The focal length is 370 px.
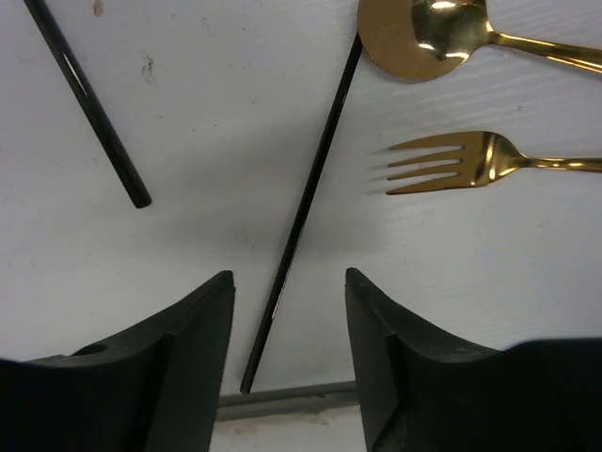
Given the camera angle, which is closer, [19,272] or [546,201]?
[546,201]

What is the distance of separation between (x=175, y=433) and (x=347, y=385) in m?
0.15

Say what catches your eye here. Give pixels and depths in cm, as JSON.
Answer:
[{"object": "desk", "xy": [188, 235], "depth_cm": 18.1}, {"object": "gold fork", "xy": [470, 162], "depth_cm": 15.2}]

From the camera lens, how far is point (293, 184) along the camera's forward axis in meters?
0.17

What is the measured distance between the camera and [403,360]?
0.206ft

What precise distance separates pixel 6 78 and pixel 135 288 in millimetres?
110

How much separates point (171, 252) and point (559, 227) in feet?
0.59

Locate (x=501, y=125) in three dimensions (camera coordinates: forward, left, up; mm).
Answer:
(146, -79, 41)

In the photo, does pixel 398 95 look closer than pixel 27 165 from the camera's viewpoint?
Yes

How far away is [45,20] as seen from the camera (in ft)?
0.47

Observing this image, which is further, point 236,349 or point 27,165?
point 236,349

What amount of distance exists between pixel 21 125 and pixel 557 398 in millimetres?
207

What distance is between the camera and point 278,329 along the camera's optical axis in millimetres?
201

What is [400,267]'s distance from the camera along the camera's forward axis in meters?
0.18

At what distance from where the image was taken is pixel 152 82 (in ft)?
0.50

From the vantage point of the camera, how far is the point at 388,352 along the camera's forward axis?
0.07m

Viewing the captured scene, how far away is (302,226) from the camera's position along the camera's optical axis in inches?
6.78

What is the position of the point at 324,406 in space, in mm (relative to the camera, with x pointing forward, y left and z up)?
(223, -13, -107)
